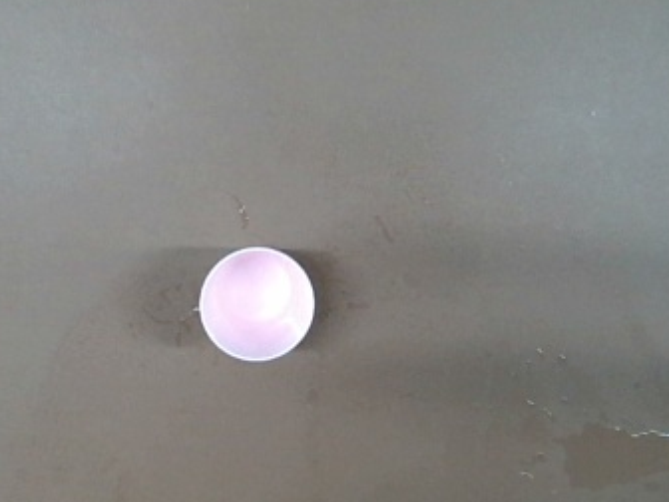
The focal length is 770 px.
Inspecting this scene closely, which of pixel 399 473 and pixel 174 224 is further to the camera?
pixel 399 473

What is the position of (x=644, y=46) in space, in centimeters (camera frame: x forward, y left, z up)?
(61.1, -22.3, 14.8)

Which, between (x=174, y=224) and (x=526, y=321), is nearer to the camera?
(x=174, y=224)

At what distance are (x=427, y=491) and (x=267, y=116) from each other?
12.77 inches

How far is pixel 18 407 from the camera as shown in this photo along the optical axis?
58.5 centimetres

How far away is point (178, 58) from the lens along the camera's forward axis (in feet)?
1.88

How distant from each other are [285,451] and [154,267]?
181mm

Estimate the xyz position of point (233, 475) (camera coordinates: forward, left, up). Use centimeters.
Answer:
(61.2, 8.2, -18.2)

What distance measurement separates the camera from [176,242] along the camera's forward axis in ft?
1.92

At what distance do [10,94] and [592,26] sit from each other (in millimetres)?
432

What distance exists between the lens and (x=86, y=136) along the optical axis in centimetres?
57.0

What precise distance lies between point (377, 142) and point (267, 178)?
3.39 inches

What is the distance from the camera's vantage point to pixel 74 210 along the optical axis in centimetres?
57.4

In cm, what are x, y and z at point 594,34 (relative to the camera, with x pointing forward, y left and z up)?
(60.6, -18.7, 15.7)

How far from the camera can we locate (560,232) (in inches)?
24.40

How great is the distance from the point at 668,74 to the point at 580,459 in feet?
0.99

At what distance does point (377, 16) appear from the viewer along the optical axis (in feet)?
1.92

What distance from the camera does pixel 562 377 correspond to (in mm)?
633

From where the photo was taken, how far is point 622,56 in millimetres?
610

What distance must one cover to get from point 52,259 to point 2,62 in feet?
0.50
